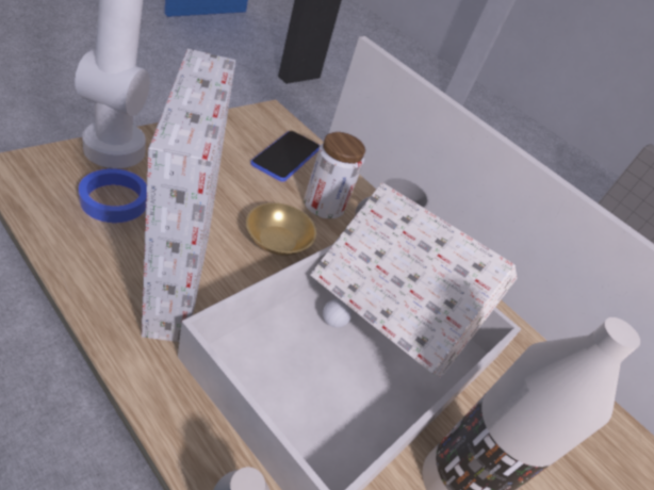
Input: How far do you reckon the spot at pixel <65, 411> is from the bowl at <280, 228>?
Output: 0.841 m
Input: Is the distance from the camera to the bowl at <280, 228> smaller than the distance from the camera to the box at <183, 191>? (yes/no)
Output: No
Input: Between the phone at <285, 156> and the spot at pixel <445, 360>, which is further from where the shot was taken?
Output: The phone at <285, 156>
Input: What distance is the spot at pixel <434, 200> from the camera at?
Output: 1.202 m
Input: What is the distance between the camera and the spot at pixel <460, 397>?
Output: 0.716 m
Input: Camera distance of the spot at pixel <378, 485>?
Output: 0.600 m
